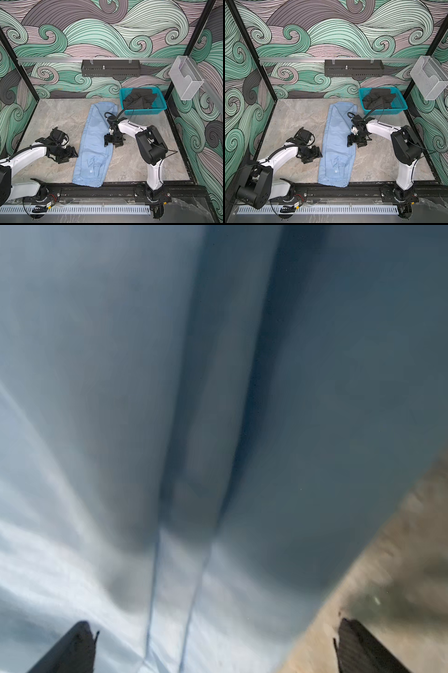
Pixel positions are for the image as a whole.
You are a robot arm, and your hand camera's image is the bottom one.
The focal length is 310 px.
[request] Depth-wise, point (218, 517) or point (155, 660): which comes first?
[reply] Point (218, 517).
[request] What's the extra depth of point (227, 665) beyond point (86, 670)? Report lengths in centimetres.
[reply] Approximately 3.4 cm.
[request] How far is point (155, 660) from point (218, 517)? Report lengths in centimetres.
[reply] Approximately 8.3 cm.
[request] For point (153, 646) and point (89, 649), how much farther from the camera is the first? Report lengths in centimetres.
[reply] Approximately 4.2 cm.
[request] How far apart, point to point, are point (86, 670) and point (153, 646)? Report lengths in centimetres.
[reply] Approximately 4.9 cm.
